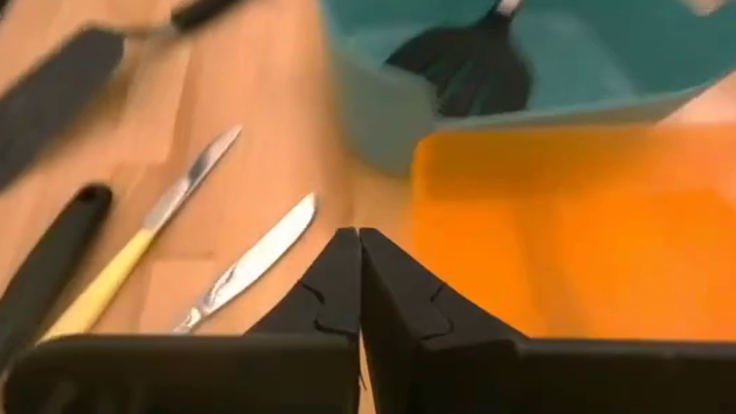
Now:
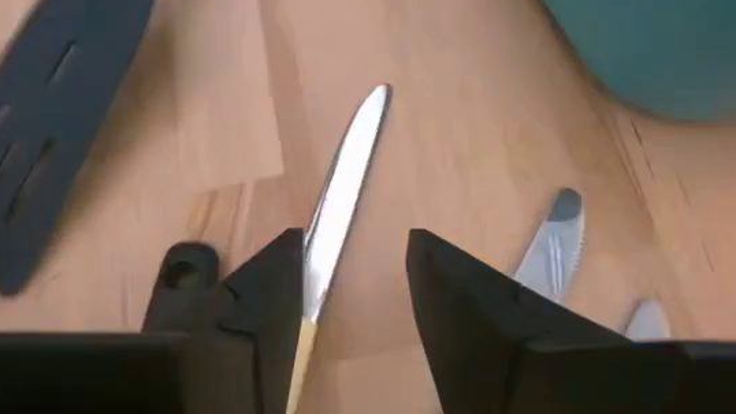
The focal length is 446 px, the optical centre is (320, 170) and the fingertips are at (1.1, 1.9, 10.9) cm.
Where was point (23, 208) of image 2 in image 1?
[11, 153]
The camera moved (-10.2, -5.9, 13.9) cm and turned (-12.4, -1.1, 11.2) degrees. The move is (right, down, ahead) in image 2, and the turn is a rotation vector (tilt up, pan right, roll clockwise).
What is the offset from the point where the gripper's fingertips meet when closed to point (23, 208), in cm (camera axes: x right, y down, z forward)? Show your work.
Match in image 1: (11, 153)
Lens distortion: small
Without the rotation = (11, 153) rotated by (12.4, 1.1, -11.2) degrees = (11, 116)
Parallax in y = 116 - 208 = -92 px
Pixels from centre = 116 - 170 = -54 px
Depth = (focal length * move down - pixels from centre * move ahead) / parallax = (446 * (-5.9) - (-54) * 13.9) / (-92) = (-2631.4 - (-750.6)) / (-92) = -1880.8 / (-92) = 20.4 cm
Right of the camera = (x - centre x) * depth / focal length = (23 - 320) * 20.4 / 446 = -13.6 cm
Down from the camera = (y - centre y) * depth / focal length = (208 - 170) * 20.4 / 446 = 1.7 cm
Offset = (right, down, depth) - fingertips = (-13.6, 1.7, 20.4) - (1.1, 1.9, 10.9) = (-14.7, -0.2, 9.5) cm
Between the fingers? no
